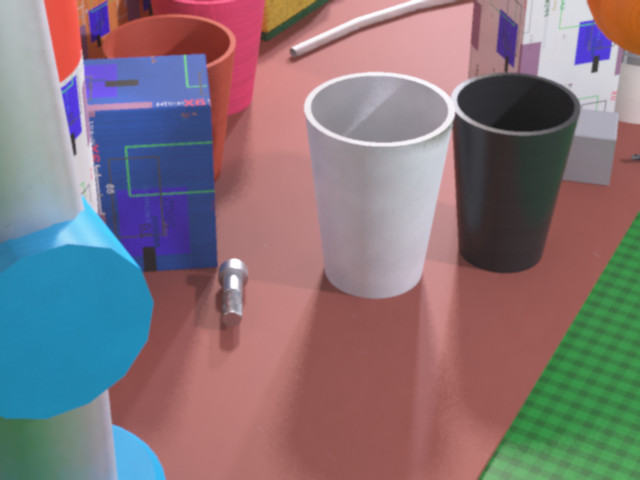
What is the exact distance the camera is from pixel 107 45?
749 millimetres

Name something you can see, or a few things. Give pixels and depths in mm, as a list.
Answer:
- bolt (232, 290): 683 mm
- cup (509, 165): 670 mm

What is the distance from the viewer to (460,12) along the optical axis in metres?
0.981

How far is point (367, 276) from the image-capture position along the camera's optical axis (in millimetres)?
689

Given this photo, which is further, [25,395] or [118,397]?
[118,397]

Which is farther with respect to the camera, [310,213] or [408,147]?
[310,213]

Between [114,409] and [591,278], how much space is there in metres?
0.261

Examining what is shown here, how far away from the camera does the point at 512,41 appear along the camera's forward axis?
80.0cm

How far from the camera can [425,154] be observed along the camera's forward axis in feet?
2.117

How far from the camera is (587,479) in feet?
1.955

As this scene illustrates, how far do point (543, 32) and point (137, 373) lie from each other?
31.9cm

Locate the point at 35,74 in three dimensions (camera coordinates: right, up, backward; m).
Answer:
(-0.087, 0.051, -0.415)

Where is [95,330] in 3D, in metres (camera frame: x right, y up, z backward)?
(-0.076, -0.031, -0.458)

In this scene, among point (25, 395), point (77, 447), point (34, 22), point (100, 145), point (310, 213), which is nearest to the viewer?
point (34, 22)

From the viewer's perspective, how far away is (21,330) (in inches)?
17.38

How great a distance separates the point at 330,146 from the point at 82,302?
22.3 centimetres

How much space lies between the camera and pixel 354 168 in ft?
2.117

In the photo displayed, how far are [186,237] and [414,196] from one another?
12.6cm
